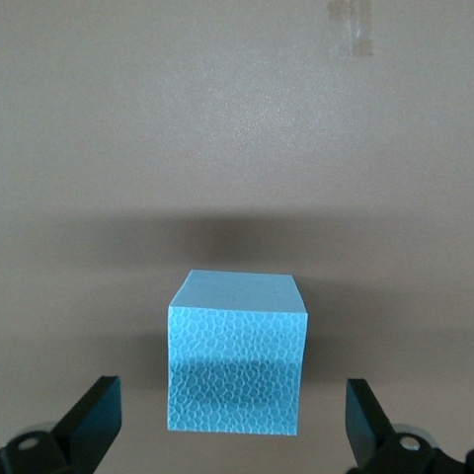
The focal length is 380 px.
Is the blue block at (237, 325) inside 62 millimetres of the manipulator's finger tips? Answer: yep
